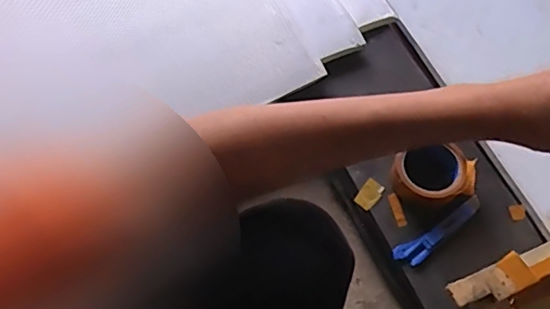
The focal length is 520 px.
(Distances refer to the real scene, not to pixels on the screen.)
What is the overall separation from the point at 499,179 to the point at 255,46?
1.355 ft

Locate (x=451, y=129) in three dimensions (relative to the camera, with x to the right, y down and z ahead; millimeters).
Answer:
(111, -16, 331)

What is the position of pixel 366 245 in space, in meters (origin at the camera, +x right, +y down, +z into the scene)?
(0.131, 0.131, 0.753)

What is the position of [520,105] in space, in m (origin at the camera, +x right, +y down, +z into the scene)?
(0.149, -0.030, 0.317)

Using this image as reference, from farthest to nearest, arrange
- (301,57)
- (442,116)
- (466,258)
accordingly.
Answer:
1. (301,57)
2. (466,258)
3. (442,116)

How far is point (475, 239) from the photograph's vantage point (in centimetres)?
70.3

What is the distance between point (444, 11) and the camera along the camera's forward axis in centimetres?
88.9

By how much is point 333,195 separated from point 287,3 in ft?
1.022

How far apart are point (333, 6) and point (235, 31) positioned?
0.162 metres

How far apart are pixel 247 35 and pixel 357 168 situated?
0.892 feet

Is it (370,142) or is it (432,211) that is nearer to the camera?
(370,142)

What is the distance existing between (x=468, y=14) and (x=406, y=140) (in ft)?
2.087

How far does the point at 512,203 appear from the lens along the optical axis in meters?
0.728

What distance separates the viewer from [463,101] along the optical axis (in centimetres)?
32.5

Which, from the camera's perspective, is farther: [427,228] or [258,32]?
[258,32]

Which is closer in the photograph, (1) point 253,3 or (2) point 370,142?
(2) point 370,142

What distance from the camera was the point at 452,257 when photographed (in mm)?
692

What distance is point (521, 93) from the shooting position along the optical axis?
321 millimetres

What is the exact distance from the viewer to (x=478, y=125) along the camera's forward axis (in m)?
0.326

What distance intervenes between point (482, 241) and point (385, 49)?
1.088ft

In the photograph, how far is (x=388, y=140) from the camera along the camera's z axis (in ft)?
1.110

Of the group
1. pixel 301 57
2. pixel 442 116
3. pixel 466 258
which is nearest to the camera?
pixel 442 116

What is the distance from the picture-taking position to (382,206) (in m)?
0.727
